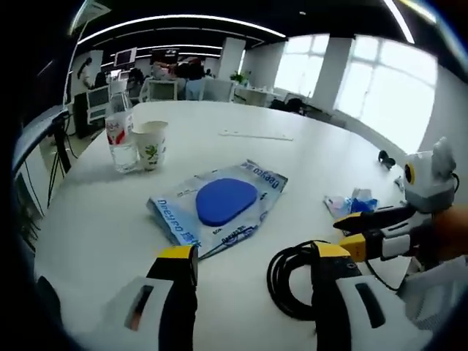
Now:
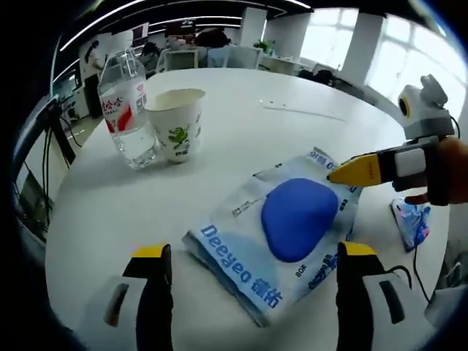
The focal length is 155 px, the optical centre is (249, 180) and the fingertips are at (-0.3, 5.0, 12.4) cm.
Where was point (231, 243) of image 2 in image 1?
[173, 210]
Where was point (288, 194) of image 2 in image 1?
[217, 187]
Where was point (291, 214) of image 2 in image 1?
[216, 198]
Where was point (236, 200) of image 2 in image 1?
[180, 188]
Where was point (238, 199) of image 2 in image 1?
[182, 188]
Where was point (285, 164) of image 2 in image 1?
[220, 170]
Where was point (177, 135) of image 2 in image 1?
[150, 150]
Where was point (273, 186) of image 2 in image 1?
[207, 182]
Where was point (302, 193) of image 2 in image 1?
[228, 187]
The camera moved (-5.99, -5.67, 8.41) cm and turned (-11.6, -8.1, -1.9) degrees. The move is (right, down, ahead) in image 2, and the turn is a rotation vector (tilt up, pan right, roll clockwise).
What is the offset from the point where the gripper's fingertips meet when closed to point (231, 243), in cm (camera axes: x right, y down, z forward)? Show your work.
Same point in image 1: (173, 210)
Lens distortion: small
With the camera's turn undone = (173, 210) rotated by (11.6, 8.1, 1.9) degrees = (199, 175)
Parallax in y = 175 - 243 = -68 px
Pixels from centre = 175 - 180 = -5 px
Depth = (focal length * move down - pixels from centre * move ahead) / parallax = (155 * (-5.67) - (-5) * 8.41) / (-68) = (-878.85 - (-42.05)) / (-68) = -836.8 / (-68) = 12.3 cm
Right of the camera ≈ -1.5 cm
Down from the camera ≈ 5.3 cm
From the fingertips = (right, down, depth) - fingertips = (-1.5, 5.3, 12.3) - (-0.3, 5.0, 12.4) = (-1.2, 0.3, -0.1) cm
Would closing now pinch that exact spot? yes
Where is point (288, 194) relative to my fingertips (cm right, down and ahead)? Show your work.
Same point in image 1: (217, 187)
Lens distortion: small
With the camera's turn undone = (217, 187) rotated by (11.6, 8.1, 1.9) degrees = (239, 155)
Parallax in x = 239 - 288 = -49 px
Pixels from centre = 239 - 249 = -10 px
Depth = (focal length * move right - pixels from centre * move ahead) / parallax = (155 * (-5.99) - (-10) * 8.41) / (-49) = (-928.45 - (-84.1)) / (-49) = -844.35 / (-49) = 17.2 cm
Right of the camera ≈ 4.5 cm
Down from the camera ≈ 1.6 cm
From the fingertips = (right, down, depth) - fingertips = (4.5, 1.6, 17.2) - (-0.3, 5.0, 12.4) = (4.8, -3.4, 4.8) cm
Would closing now pinch that exact spot? no
